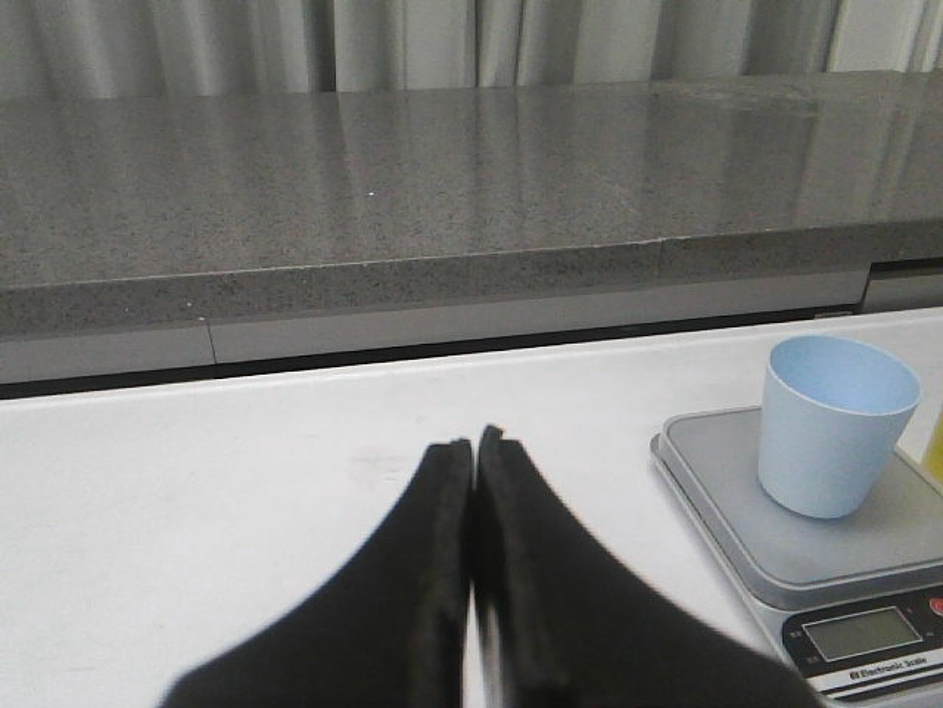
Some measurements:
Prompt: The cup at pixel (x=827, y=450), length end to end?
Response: 4.0 inches

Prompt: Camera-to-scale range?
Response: 14.6 inches

